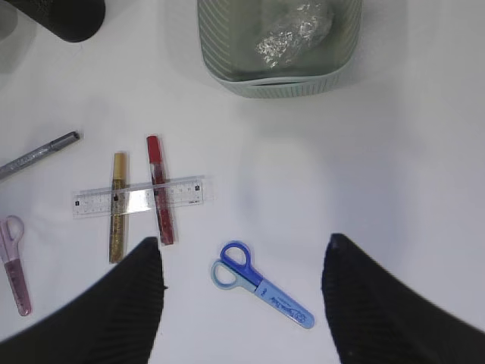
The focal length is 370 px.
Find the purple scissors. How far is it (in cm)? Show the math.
Location: (12, 224)
Edges: (9, 216), (18, 311)
Span in the image = sqrt((18 - 9)^2 + (311 - 216)^2) = 95 px
Real span ≈ 11.9 cm
Depth = focal length * real span / span in the image = 370 * 11.9 / 95 = 46.3 cm
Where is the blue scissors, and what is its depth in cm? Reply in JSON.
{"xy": [250, 280], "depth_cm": 40.7}
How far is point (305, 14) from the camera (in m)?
0.394
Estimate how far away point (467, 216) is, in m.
0.379
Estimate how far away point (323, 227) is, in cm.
40.5
